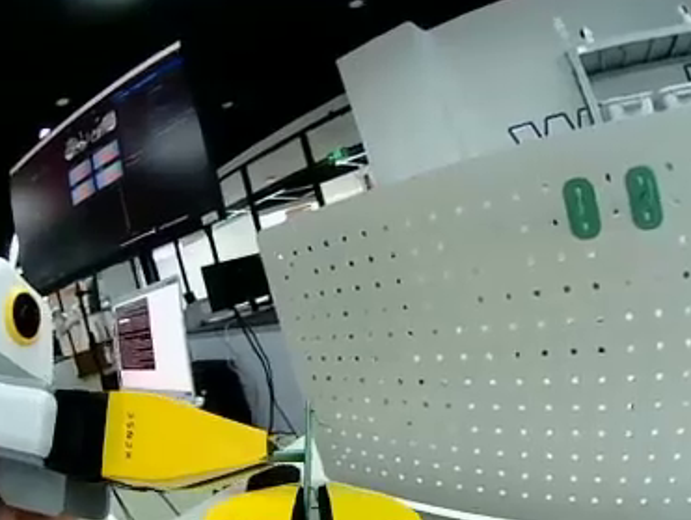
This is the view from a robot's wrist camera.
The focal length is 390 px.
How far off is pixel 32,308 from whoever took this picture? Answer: approx. 0.142 meters
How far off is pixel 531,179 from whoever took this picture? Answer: approx. 0.278 meters
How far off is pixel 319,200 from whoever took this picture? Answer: approx. 4.259 meters
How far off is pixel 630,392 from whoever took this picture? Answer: approx. 0.245 meters
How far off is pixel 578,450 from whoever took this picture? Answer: approx. 0.278 meters
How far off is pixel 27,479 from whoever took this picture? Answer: approx. 0.079 meters
